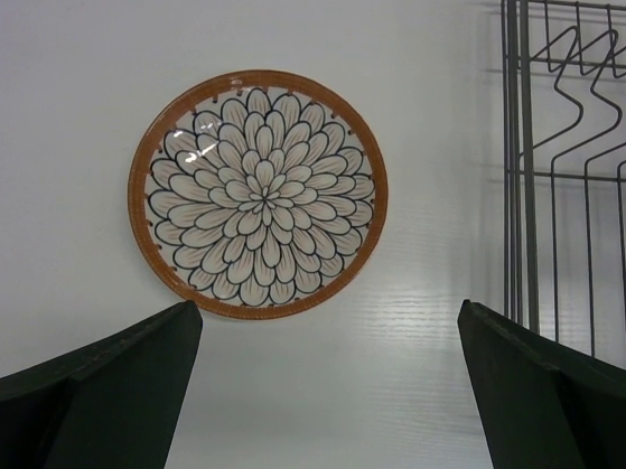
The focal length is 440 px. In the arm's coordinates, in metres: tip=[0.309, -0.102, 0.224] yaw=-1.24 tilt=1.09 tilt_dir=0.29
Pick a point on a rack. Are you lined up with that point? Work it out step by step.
Rack: at (603, 84)
Spot straight below the gripper: (317, 337)
Gap right in the image ≈ 0.269 m
Gap up in the image ≈ 0.231 m
Image right, in the arm's axes = (cos(yaw), sin(yaw)) = (cos(-1.24), sin(-1.24)) = (0.325, -0.946)
Image up, in the arm's axes = (-sin(yaw), cos(yaw)) = (0.946, 0.325)
Move = gap right · image right + gap up · image up = 0.269 · (0.325, -0.946) + 0.231 · (0.946, 0.325) = (0.306, -0.179) m
Target = tip + move = (0.309, -0.102) + (0.306, -0.179) = (0.615, -0.281) m
Length of the move = √(0.306² + (-0.179)²) = 0.355 m
Lined up (within 0.02 m)? 0.355 ≥ 0.02, so no
